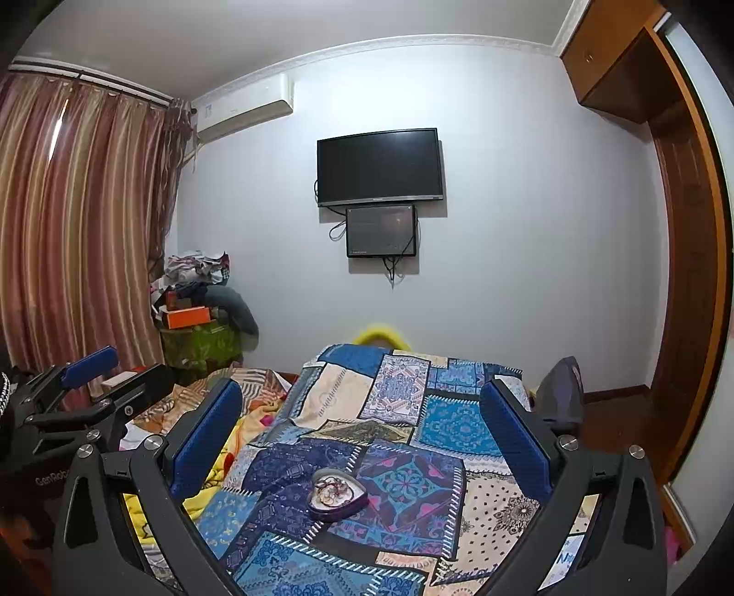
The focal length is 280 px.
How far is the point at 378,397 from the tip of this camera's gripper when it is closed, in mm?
761

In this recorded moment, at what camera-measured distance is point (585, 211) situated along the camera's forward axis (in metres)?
1.25

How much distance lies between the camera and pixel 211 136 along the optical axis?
1.81 meters

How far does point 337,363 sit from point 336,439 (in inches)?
16.24

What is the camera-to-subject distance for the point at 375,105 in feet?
4.86

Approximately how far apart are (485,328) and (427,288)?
422mm

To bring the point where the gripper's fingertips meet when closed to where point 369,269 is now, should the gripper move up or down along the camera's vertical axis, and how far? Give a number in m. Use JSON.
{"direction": "up", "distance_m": 0.237}

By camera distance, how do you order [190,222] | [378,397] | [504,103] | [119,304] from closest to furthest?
[378,397] < [504,103] < [119,304] < [190,222]

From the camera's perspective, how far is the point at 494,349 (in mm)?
1543

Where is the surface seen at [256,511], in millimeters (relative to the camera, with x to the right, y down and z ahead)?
(-172, 354, 364)

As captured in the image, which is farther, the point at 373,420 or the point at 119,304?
the point at 119,304

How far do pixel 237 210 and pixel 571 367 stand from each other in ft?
7.96

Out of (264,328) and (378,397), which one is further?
(264,328)

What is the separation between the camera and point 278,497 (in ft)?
1.30

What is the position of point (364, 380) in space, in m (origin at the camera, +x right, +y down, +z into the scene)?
(0.024, 0.251, 0.903)

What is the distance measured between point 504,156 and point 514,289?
79.5 centimetres

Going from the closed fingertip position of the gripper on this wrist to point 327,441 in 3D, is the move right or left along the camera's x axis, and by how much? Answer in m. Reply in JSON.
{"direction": "left", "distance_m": 0.063}

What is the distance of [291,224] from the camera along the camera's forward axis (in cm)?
175.0

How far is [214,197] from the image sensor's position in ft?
6.17

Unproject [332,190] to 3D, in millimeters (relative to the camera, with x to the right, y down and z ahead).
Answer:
(-146, -666, 1572)

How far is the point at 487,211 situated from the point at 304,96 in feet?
4.75

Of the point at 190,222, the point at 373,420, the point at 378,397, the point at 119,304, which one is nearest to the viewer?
the point at 373,420

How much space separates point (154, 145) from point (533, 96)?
280.1cm

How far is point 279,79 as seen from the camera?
1.46 metres

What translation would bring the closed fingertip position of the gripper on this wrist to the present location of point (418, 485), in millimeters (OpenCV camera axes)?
(104, 279, 280)

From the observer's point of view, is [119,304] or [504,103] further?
[119,304]

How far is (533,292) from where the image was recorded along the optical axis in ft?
4.68
